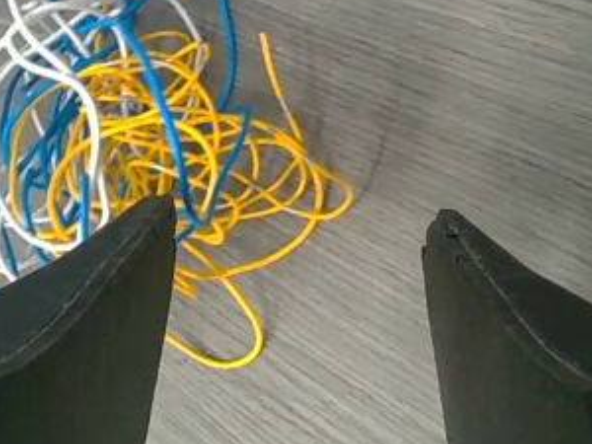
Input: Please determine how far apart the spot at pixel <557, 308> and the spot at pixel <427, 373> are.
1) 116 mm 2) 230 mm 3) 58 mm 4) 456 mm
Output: 1
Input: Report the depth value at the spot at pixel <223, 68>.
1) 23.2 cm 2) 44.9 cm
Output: 1
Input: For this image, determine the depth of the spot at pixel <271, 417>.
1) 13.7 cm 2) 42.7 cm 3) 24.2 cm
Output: 3
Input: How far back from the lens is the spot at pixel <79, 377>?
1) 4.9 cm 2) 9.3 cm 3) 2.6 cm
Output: 2
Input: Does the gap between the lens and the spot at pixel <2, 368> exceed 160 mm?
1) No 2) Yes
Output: 1
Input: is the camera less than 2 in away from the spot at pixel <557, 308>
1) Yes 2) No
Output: 2
